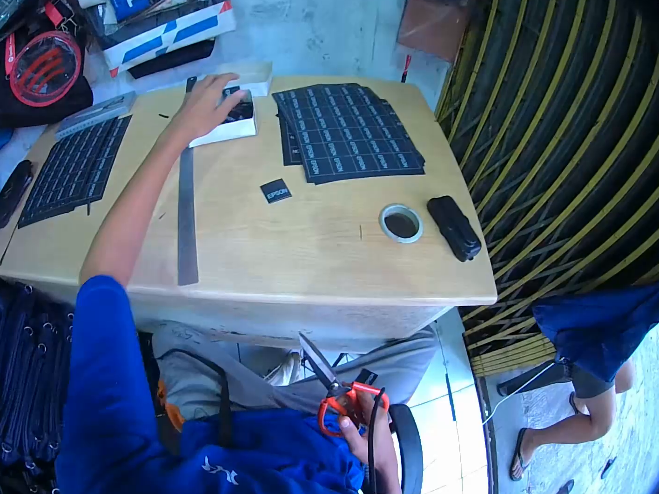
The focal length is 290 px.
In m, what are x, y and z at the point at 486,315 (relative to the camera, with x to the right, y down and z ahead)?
(0.610, 0.245, 0.950)

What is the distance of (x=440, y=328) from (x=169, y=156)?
1145 mm

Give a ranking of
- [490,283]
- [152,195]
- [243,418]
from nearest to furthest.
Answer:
[152,195]
[490,283]
[243,418]

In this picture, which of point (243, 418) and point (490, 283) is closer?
point (490, 283)

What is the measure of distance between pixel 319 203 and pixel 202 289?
20.9cm

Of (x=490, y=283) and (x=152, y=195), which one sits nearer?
(x=152, y=195)

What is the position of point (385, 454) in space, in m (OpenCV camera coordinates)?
(0.092, 0.279, 0.312)

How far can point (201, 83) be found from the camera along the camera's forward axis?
1.131ft

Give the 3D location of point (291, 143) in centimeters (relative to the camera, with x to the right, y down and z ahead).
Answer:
(-6.2, -18.6, 48.8)

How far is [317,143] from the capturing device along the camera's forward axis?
0.49 m

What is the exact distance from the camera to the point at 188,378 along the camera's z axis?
0.51 metres

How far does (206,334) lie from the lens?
0.75 meters

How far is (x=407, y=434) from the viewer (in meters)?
0.44

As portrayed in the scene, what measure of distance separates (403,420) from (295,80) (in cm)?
93.4

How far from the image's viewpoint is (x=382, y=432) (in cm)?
32.2

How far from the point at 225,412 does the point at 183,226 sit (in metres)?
0.34

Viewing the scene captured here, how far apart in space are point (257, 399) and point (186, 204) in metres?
0.39

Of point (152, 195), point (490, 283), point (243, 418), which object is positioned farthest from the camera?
point (243, 418)

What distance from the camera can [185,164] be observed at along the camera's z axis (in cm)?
45.4

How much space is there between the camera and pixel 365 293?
1.195 feet

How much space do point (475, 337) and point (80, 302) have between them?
1233 millimetres

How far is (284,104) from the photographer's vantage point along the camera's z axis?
0.55m
